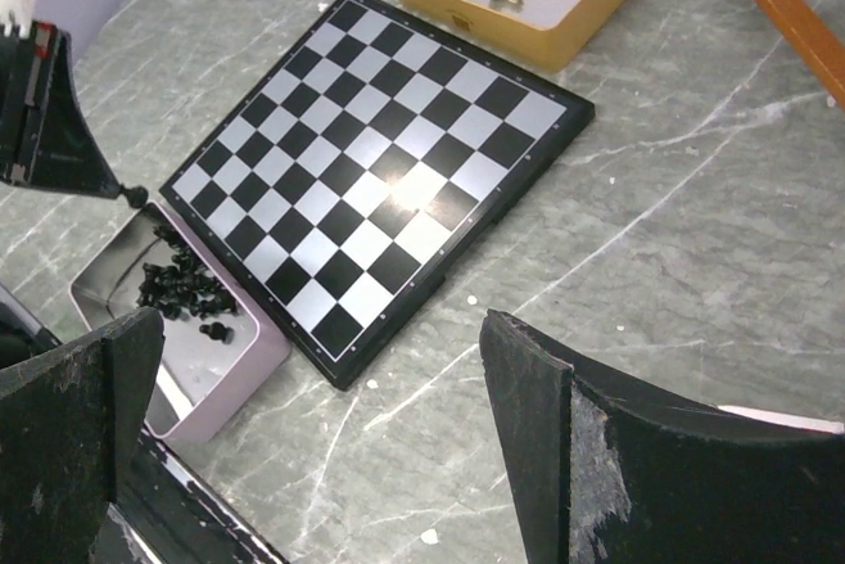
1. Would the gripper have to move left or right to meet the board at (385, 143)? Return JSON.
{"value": "right"}
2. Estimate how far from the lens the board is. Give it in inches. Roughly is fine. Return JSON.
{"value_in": 18}
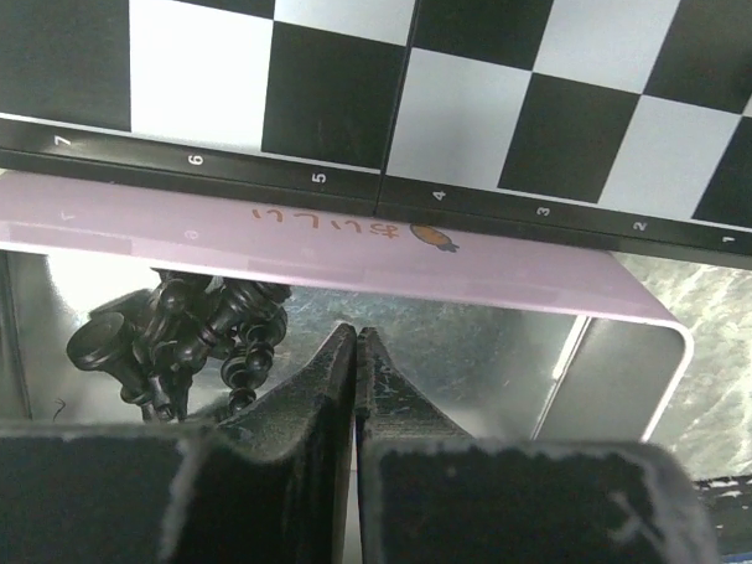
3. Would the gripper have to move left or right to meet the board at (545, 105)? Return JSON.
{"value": "right"}
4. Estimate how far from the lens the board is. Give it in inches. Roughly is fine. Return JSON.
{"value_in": 5}
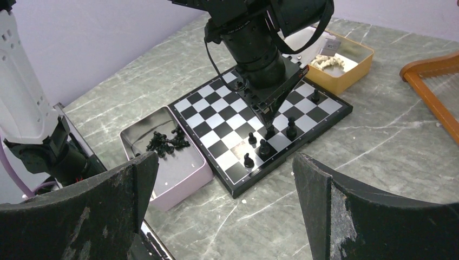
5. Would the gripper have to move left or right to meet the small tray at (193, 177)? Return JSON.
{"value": "left"}
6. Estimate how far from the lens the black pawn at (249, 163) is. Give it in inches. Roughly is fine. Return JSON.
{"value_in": 16}
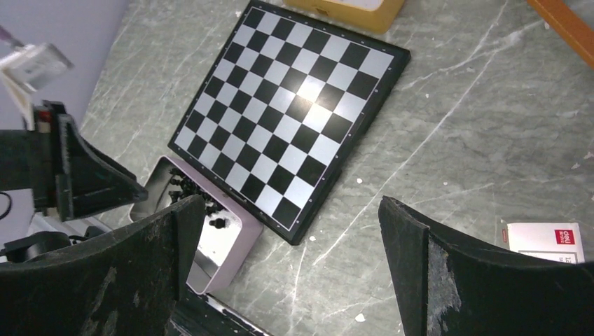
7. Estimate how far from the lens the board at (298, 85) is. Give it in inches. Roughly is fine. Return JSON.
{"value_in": 17}
